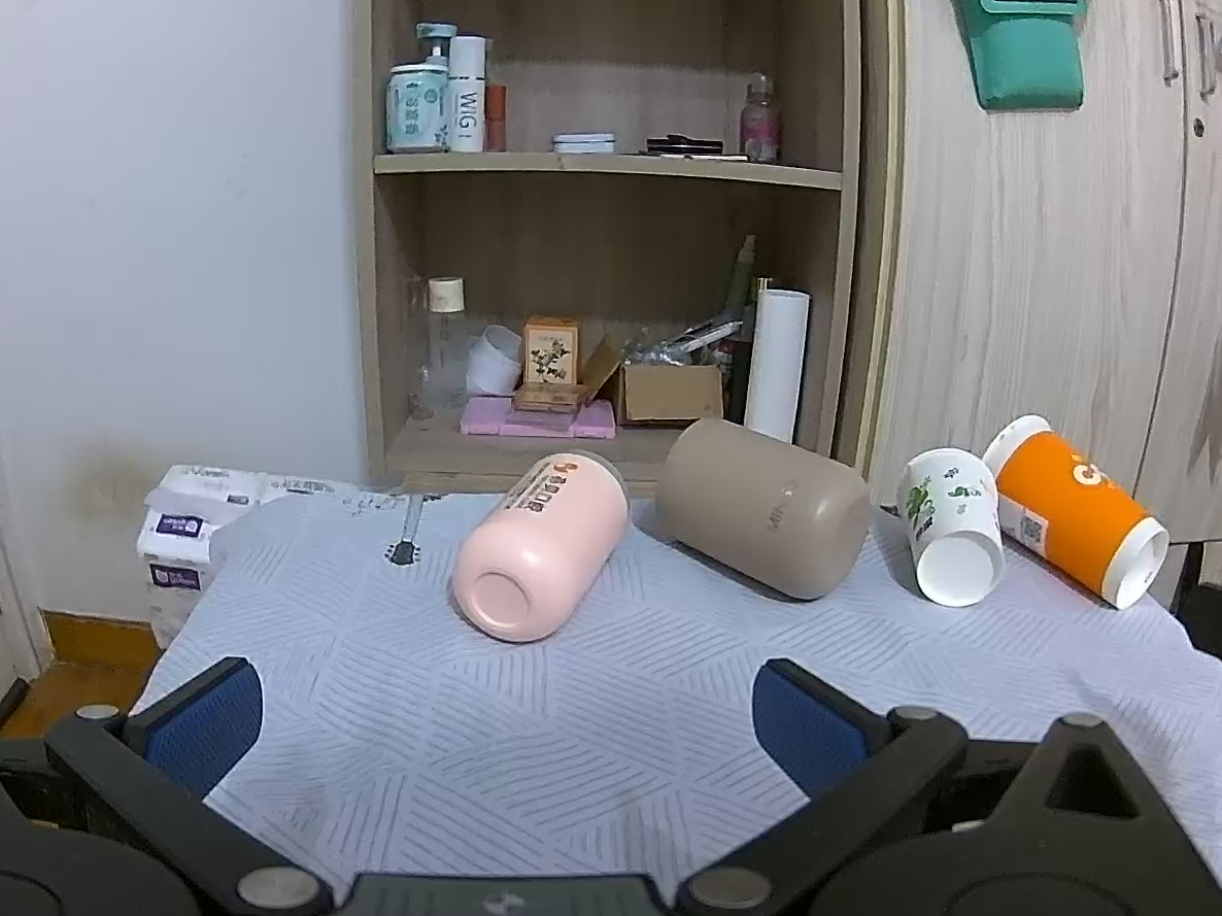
Prompt: The spot occupied by the taupe cup near (769,510) is where the pink cup near (542,546) needs to end up; what move in the camera's left/right, up/down and forward/back directions gets it there? [centimeters] Roughly is fine.
Response: right 12, up 1 and forward 3

Prompt: If the fingers spread to 10 centimetres, is the pink cup near (542,546) too wide for them? Reply YES or NO.
Response: NO

Prompt: Keeping the orange cup near (1073,510) where it is, which way must the taupe cup near (769,510) be moved to reach it, right or left?
Response: right

